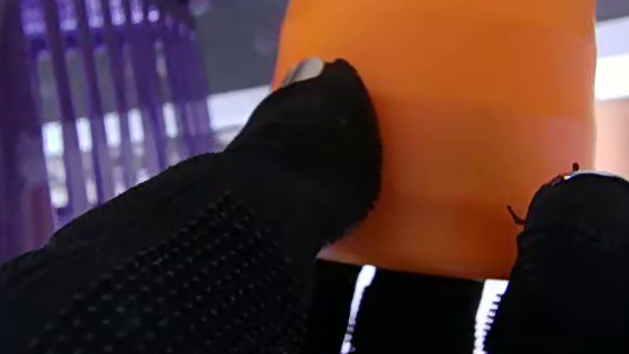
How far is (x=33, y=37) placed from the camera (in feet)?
0.709

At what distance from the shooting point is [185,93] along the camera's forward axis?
34.8cm

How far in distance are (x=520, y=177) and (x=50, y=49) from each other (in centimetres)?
17.0

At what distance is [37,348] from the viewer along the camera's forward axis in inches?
2.42

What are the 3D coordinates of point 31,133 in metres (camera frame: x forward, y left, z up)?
(0.202, 0.086, 0.013)

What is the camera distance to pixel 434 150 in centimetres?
11.7

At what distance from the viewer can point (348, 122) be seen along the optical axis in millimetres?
109

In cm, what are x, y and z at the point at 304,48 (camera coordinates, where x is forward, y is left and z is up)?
(13.1, 0.2, 2.6)

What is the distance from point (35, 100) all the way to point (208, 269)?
15.7 cm

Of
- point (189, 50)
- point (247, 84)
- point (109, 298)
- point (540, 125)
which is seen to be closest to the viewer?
point (109, 298)

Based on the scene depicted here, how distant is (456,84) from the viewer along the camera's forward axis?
117 millimetres

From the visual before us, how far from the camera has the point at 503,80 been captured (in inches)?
4.63

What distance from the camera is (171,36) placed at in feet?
1.110

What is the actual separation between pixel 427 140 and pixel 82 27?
0.173 meters

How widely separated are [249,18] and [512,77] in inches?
20.97

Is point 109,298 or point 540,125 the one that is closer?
point 109,298

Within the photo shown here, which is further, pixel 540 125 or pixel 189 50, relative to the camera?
pixel 189 50

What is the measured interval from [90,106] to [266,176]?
18.4 centimetres

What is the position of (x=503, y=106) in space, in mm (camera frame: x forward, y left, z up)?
(117, -35, 13)

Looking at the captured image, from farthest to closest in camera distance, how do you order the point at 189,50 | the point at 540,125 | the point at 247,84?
the point at 247,84, the point at 189,50, the point at 540,125

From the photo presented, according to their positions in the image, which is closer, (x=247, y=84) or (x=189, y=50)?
(x=189, y=50)

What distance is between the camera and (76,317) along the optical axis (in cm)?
6.3
